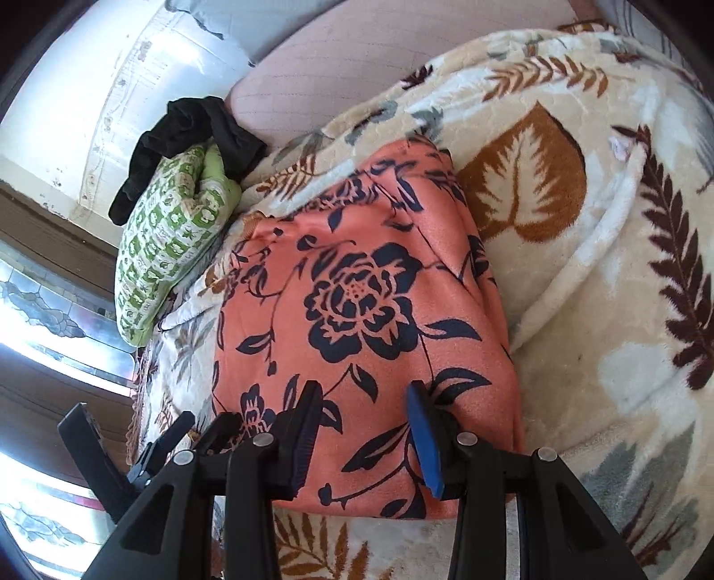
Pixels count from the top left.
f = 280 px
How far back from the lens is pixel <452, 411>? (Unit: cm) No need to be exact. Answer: 10 cm
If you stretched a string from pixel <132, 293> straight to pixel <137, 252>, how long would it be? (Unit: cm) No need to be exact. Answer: 10 cm
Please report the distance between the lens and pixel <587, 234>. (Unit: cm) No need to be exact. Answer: 12 cm
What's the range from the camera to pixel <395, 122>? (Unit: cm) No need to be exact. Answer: 27 cm
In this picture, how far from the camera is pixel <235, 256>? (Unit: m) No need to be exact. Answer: 0.27 m
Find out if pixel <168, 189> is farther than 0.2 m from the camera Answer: Yes
